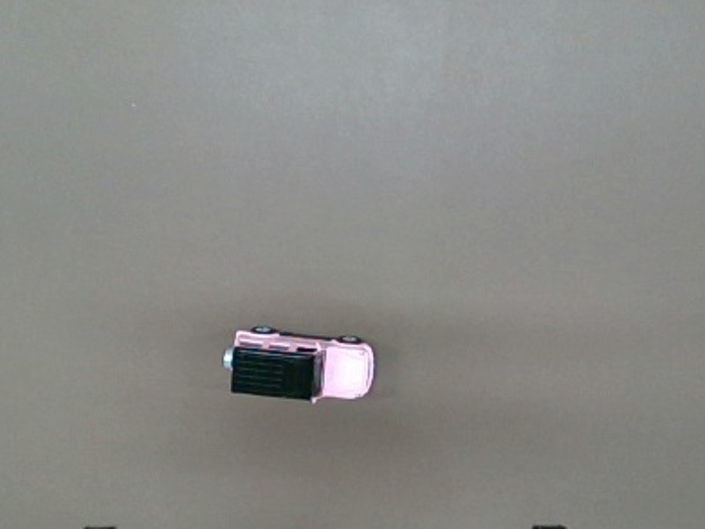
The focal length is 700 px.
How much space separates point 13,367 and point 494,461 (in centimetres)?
46.7

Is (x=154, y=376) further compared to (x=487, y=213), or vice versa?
(x=154, y=376)

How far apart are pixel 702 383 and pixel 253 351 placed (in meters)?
0.41

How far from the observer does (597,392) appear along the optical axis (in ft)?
2.10

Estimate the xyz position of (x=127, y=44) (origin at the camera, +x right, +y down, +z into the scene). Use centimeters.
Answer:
(-19.6, -19.2, 61.5)

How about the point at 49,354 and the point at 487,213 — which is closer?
the point at 487,213

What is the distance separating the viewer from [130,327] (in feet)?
2.16

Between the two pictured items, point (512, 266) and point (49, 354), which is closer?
point (512, 266)

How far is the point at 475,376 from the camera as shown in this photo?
2.113 ft

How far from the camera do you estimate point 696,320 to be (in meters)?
0.62

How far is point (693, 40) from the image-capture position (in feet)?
1.92

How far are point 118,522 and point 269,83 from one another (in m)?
0.45

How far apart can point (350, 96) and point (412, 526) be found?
0.41 metres

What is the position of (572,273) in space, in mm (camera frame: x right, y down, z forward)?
(198, 8, 623)

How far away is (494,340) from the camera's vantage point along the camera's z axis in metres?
0.64

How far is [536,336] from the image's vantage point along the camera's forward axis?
63.4 centimetres

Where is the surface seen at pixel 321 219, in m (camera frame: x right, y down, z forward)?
(-0.027, -0.040, 0.630)

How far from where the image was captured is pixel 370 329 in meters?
0.64

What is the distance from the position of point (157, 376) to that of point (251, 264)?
0.466ft

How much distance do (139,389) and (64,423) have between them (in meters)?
0.09

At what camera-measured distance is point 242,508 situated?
2.230 ft
